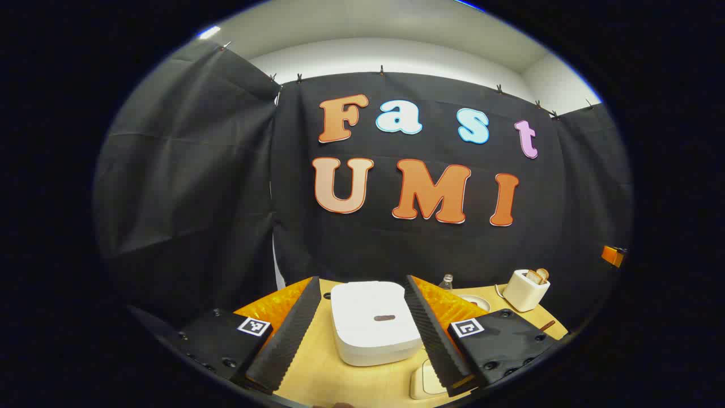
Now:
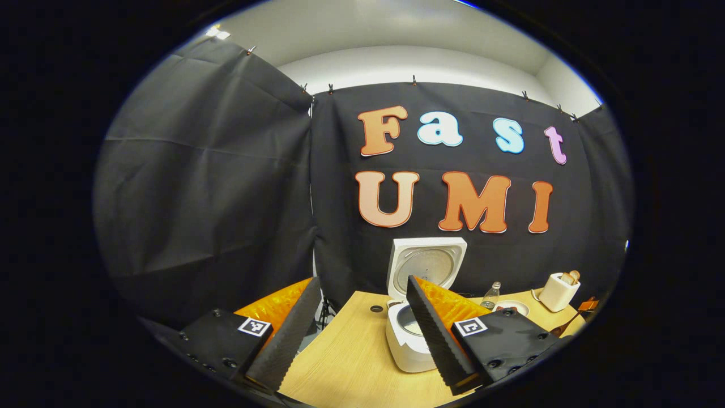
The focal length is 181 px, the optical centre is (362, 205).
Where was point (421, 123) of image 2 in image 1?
[381, 111]
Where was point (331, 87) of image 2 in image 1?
[299, 77]
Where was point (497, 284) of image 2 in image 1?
[449, 277]
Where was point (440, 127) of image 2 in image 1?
[400, 115]
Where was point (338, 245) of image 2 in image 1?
[295, 231]
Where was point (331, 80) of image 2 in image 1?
[300, 70]
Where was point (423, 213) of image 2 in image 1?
[377, 200]
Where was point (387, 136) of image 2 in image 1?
[346, 123]
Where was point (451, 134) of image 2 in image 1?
[411, 122]
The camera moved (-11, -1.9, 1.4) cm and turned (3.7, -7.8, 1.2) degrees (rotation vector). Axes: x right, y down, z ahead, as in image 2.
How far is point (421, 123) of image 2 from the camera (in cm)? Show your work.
In image 1: (381, 111)
Lens distortion: too large to triangulate
Estimated depth ≈ 83.6 cm
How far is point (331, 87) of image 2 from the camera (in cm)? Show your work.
In image 1: (299, 77)
Lens distortion: too large to triangulate
Estimated depth ≈ 100.3 cm
